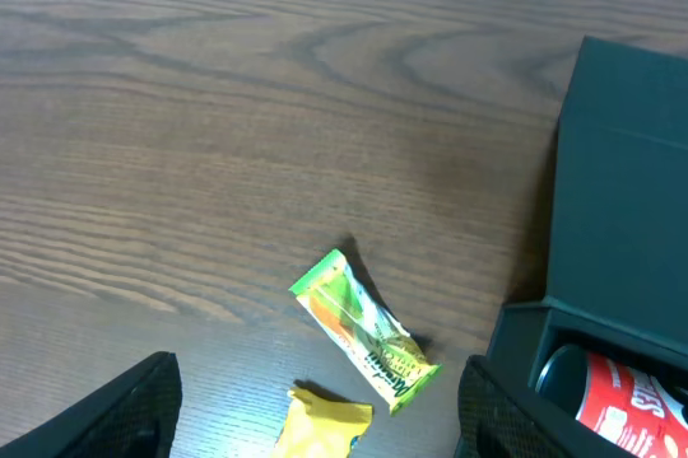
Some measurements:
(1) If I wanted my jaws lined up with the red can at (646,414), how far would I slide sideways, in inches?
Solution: right: 6.5
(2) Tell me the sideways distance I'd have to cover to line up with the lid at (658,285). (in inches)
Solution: right: 8.0
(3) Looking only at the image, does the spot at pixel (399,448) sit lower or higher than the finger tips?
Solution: lower
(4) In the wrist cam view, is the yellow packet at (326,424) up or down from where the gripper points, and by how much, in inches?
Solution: down: 7.1
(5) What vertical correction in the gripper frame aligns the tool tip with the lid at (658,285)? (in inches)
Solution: down: 2.6
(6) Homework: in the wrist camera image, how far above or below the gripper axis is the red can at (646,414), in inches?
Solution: down: 3.9
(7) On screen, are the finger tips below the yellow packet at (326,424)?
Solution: no
